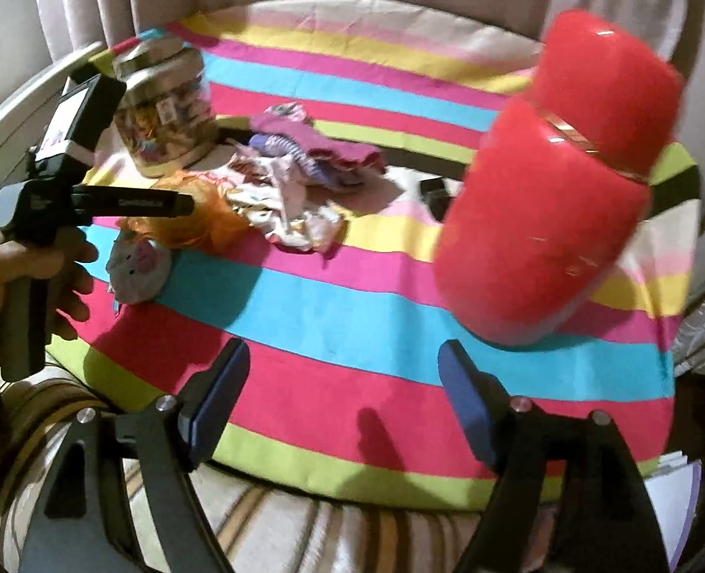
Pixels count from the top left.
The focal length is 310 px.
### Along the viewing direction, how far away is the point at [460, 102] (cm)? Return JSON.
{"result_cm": 43.0}

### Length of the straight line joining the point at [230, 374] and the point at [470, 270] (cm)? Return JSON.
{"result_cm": 15.9}

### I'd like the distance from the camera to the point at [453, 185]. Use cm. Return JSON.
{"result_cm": 32.7}

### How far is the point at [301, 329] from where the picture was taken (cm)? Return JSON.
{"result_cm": 23.2}

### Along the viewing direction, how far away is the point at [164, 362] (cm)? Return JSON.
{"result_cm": 20.9}

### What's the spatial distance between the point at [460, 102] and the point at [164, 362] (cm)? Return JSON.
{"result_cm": 54.9}

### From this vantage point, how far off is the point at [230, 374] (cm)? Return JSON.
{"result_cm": 9.9}

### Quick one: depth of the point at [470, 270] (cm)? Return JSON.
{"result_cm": 19.3}

